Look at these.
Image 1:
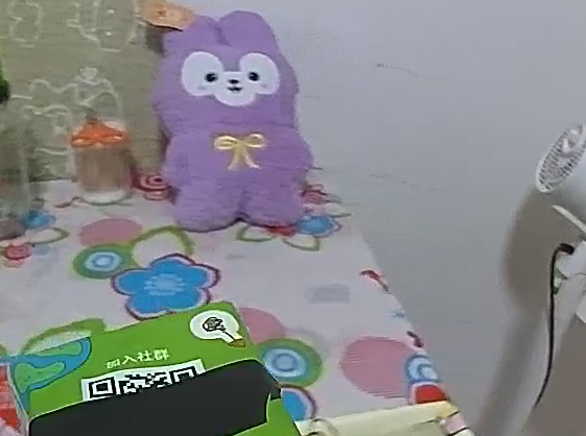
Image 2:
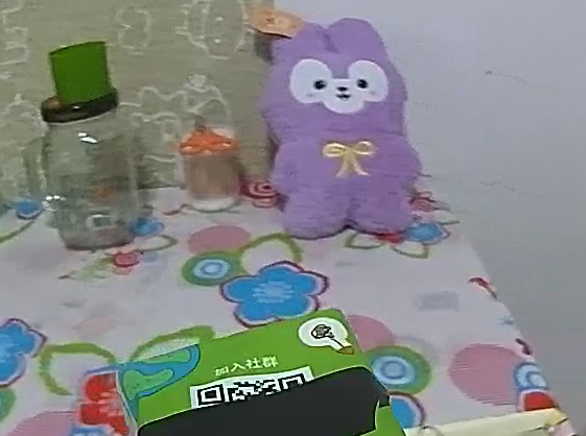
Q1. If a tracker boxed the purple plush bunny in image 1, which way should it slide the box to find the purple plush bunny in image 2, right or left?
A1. Right.

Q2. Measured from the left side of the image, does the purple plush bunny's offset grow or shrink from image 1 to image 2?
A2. Grow.

